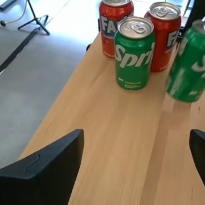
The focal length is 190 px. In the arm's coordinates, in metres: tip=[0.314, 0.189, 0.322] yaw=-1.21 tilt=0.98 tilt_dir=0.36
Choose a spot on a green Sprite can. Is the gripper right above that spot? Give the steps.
Green Sprite can: pixel (133, 54)
Going straight down, the gripper lands at: (127, 195)
Gap right in the picture ≈ 0.011 m
Gap up in the picture ≈ 0.180 m
Picture right, in the arm's axes = (cos(yaw), sin(yaw)) = (cos(-1.21), sin(-1.21)) = (0.353, -0.936)
Picture up, in the arm's axes = (-sin(yaw), cos(yaw)) = (0.936, 0.353)
Move = gap right × picture right + gap up × picture up = 0.011 × (0.353, -0.936) + 0.180 × (0.936, 0.353) = (0.172, 0.053) m
Target = tip + move = (0.314, 0.189) + (0.172, 0.053) = (0.486, 0.242) m
Distance to move = √(0.172² + 0.053²) = 0.180 m
Lined up (within 0.02 m)? 0.180 ≥ 0.02, so no
